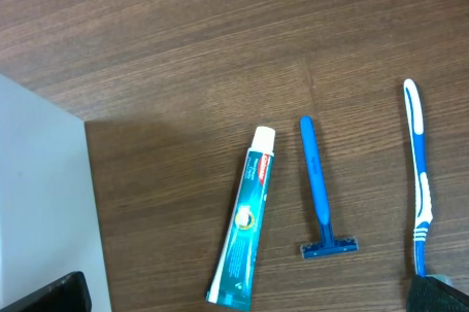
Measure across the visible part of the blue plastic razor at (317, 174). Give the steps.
True size ~ 11.1 cm
Edges: (308, 116), (330, 254)
Size in the image = sqrt((330 - 308)**2 + (254 - 116)**2) = 140 px
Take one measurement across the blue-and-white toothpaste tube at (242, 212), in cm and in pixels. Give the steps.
True size ~ 14.1 cm
Edges: (228, 306), (256, 129)
Size in the image = sqrt((256 - 228)**2 + (306 - 129)**2) = 179 px
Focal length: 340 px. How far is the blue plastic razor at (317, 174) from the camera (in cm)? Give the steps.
Distance from the camera = focal length * true size / size in the image = 340 * 11.1 / 140 = 27.0 cm
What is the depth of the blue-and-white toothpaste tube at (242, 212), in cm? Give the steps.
Distance from the camera = focal length * true size / size in the image = 340 * 14.1 / 179 = 26.8 cm
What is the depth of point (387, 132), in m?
0.274
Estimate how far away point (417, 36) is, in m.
0.290
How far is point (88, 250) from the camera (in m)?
0.273
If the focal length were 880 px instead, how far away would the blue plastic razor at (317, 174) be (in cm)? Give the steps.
Distance from the camera = focal length * true size / size in the image = 880 * 11.1 / 140 = 69.8 cm
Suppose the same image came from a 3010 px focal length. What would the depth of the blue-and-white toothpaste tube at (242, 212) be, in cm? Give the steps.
Distance from the camera = focal length * true size / size in the image = 3010 * 14.1 / 179 = 237.1 cm
